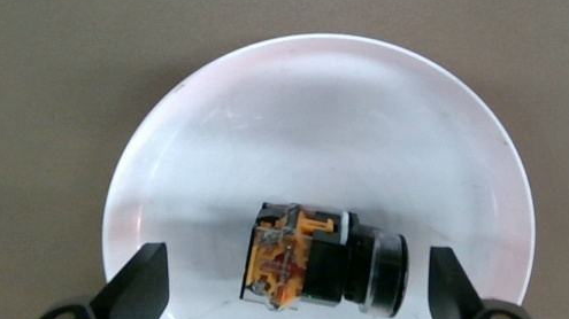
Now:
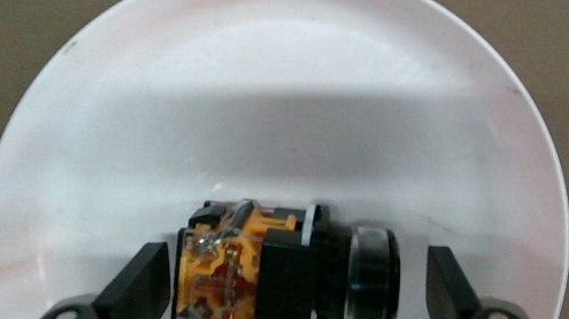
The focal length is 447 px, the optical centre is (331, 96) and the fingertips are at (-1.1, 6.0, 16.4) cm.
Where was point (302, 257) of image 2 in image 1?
[339, 253]
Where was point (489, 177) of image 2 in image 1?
[478, 197]
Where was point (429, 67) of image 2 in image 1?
[440, 115]
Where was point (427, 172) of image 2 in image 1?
[431, 191]
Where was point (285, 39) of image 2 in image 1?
[334, 86]
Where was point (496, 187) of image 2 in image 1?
[482, 204]
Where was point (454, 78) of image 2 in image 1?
[459, 126]
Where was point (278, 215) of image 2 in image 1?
[319, 218]
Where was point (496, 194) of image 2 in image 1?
[482, 210]
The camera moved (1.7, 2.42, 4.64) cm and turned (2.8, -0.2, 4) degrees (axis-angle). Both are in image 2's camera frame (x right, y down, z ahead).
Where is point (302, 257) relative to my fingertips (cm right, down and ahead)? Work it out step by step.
Same point in image 1: (339, 253)
Lens distortion: small
Without the rotation = (339, 253) rotated by (-2.8, 0.2, -4) degrees = (353, 277)
Shift in x = 353 − 302 = 51 px
Pixels from centre = 353 − 331 = 22 px
Depth = (focal length × move right − pixels from centre × move ahead) ÷ shift = (447 × 1.7 − 22 × 4.64) ÷ 51 = (759.9 − 102.08) ÷ 51 = 657.82 ÷ 51 = 12.9 cm
Right of the camera = (x − centre x) × depth ÷ focal length = (302 − 331) × 12.9 ÷ 447 = -0.8 cm
Down from the camera = (y − centre y) × depth ÷ focal length = (257 − 96) × 12.9 ÷ 447 = 4.6 cm
From the fingertips = (right, down, depth) − fingertips = (-0.8, 4.6, 12.9) − (-1.1, 6.0, 16.4) = (0.3, -1.4, -3.5) cm
Between the fingers? maybe
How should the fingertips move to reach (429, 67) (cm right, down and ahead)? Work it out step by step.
Same point in image 1: (440, 115)
Lens distortion: small
Without the rotation = (440, 115) rotated by (-2.8, 0.2, -4) degrees = (444, 129)
Shift in y = 129 − 67 = 62 px
Pixels from centre = 129 − 96 = 33 px
Depth = (focal length × move down − pixels from centre × move ahead) ÷ shift = (447 × 2.42 − 33 × 4.64) ÷ 62 = (1081.74 − 153.12) ÷ 62 = 928.62 ÷ 62 = 15.0 cm
Right of the camera = (x − centre x) × depth ÷ focal length = (429 − 331) × 15.0 ÷ 447 = 3.3 cm
Down from the camera = (y − centre y) × depth ÷ focal length = (67 − 96) × 15.0 ÷ 447 = -1.0 cm
From the fingertips = (right, down, depth) − fingertips = (3.3, -1.0, 15.0) − (-1.1, 6.0, 16.4) = (4.4, -7.0, -1.4) cm
Between the fingers? no
